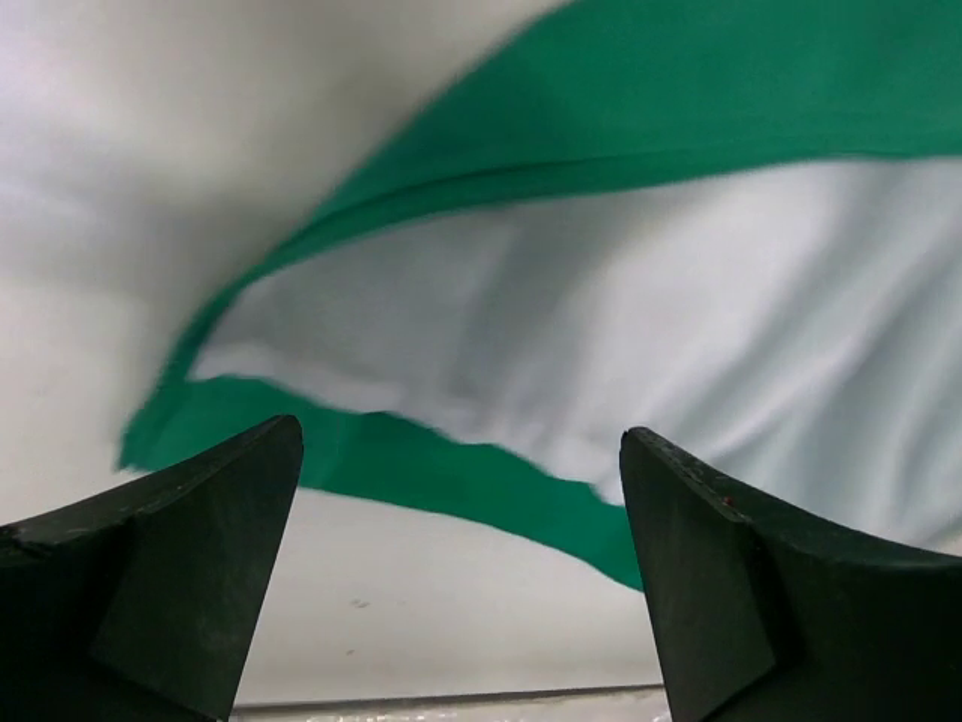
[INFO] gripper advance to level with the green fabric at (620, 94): 7.8 cm
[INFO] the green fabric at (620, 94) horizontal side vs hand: Right
